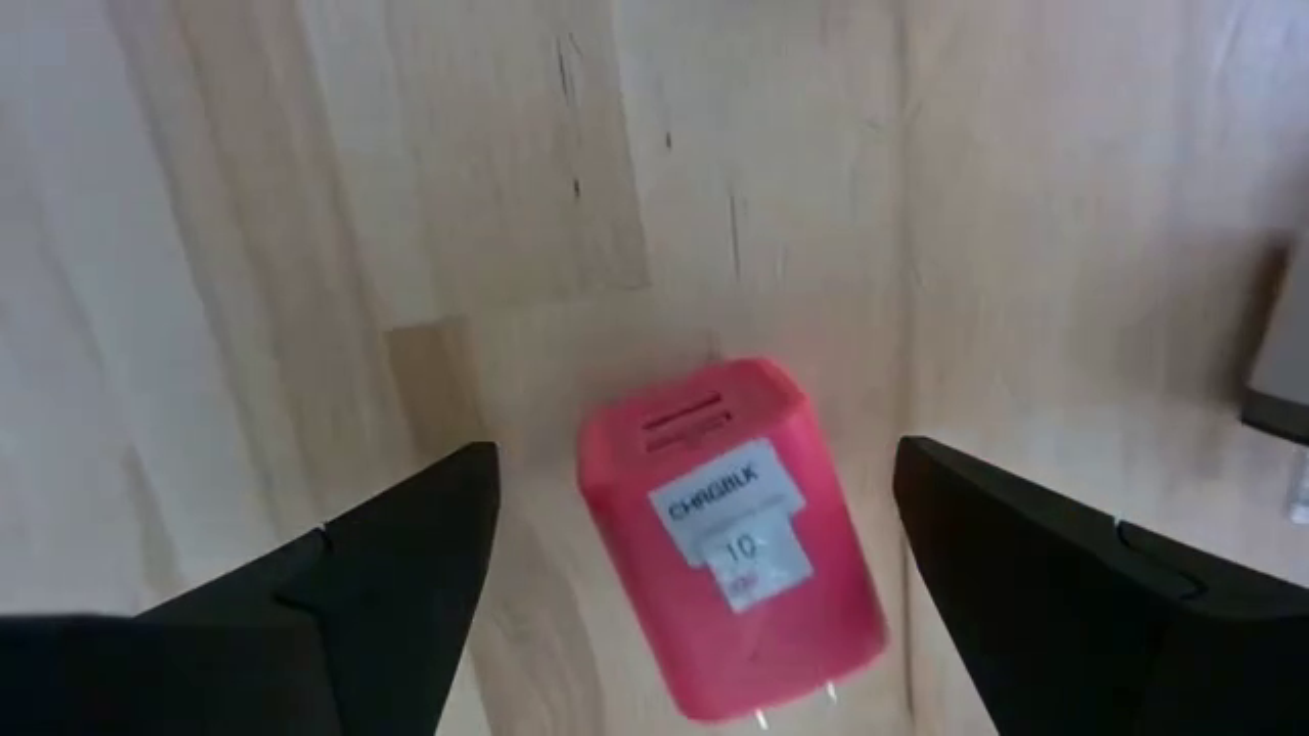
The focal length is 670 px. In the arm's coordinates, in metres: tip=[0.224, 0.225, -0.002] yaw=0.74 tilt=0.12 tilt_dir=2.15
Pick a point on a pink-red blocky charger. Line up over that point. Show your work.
Pink-red blocky charger: at (729, 536)
Spot straight below the gripper: (716, 477)
Gap right in the image ≈ -0.001 m
Gap up in the image ≈ 0.003 m
Image right, in the arm's axes = (cos(yaw), sin(yaw)) = (cos(0.74), sin(0.74)) = (0.738, 0.674)
Image up, in the arm's axes = (-sin(yaw), cos(yaw)) = (-0.674, 0.738)
Move = gap right · image right + gap up · image up = -0.001 · (0.738, 0.674) + 0.003 · (-0.674, 0.738) = (-0.003, 0.002) m
New position = tip + move = (0.224, 0.225) + (-0.003, 0.002) = (0.221, 0.227) m
Length of the move = √((-0.003)² + 0.002²) = 0.004 m
Already lined up (within 0.02 m)? 0.004 < 0.02, so yes
